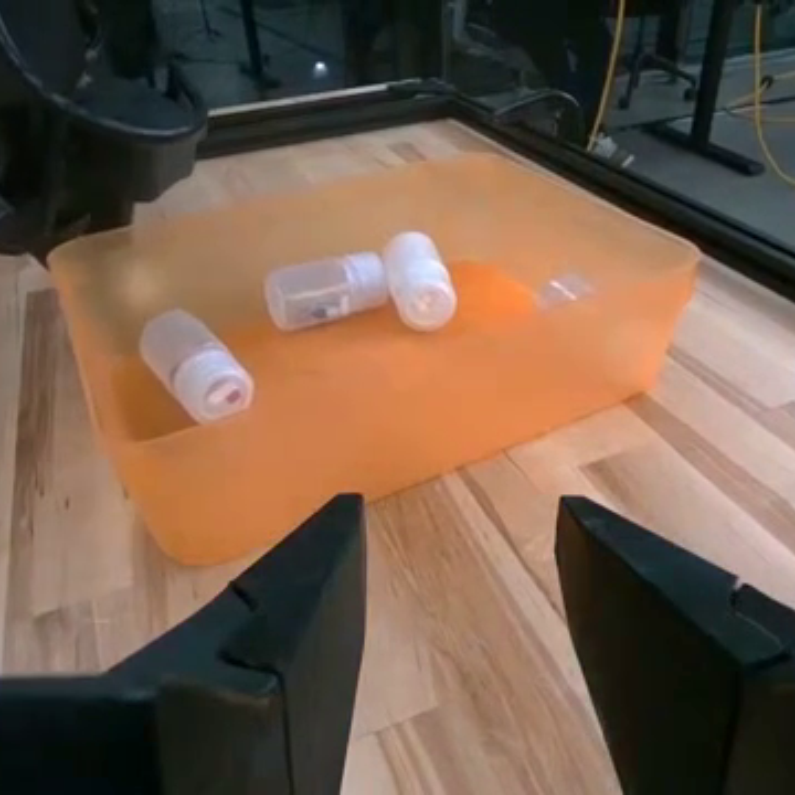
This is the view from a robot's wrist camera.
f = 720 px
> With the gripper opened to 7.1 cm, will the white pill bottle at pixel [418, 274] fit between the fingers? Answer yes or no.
Yes.
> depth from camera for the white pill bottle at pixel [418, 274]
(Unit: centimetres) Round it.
36 cm.
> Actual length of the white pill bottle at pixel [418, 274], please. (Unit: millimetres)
54 mm.
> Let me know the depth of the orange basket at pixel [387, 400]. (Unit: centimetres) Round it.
25 cm.
